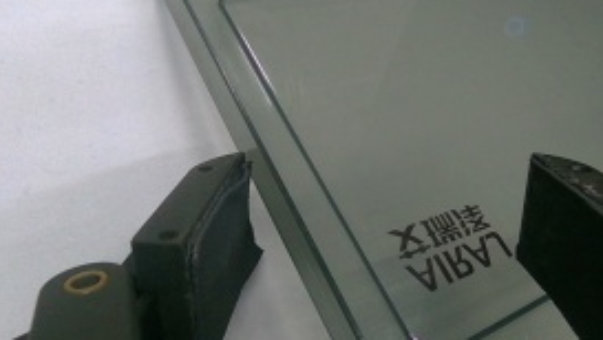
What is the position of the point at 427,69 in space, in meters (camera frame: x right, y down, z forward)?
(0.039, -0.031, 0.147)

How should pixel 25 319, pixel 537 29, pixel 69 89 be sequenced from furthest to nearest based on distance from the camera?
1. pixel 537 29
2. pixel 69 89
3. pixel 25 319

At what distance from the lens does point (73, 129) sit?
0.366 feet

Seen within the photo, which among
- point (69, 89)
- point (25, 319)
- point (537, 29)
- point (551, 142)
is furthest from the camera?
point (537, 29)

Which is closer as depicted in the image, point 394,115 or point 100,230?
point 100,230

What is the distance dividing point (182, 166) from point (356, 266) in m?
0.046

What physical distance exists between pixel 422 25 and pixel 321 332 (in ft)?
0.349

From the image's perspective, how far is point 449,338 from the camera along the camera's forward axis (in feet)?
0.328

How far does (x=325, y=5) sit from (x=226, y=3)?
0.031 metres

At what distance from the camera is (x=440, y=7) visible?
0.165 m

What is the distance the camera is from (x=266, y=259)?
102 mm

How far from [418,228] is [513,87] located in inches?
2.95

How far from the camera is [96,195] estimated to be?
106mm

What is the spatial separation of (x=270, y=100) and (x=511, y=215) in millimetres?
71

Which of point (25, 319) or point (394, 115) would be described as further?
point (394, 115)

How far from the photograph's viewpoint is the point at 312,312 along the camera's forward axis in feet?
0.347

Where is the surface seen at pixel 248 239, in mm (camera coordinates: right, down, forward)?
(-10, 14, 94)

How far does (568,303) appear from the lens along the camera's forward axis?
7.6cm

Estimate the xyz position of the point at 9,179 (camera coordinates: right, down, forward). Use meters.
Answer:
(-0.060, 0.002, 0.103)

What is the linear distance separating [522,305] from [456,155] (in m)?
0.044

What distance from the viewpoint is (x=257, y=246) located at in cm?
10.0

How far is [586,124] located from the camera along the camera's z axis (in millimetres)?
161

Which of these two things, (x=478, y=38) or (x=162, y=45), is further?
(x=478, y=38)
